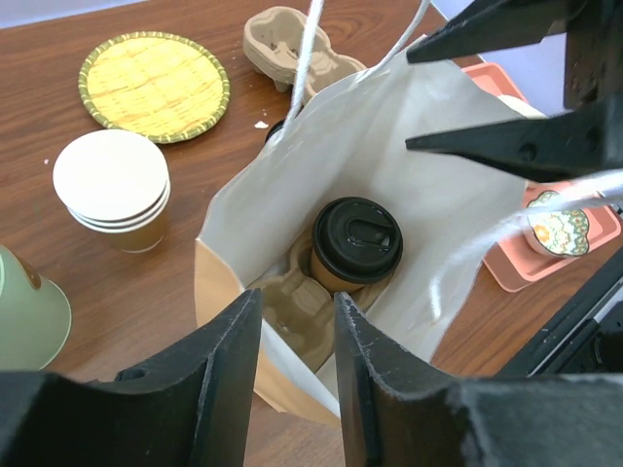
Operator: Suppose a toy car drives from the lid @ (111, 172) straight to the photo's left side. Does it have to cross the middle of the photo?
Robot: no
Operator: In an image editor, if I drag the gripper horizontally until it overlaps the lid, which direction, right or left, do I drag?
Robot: left
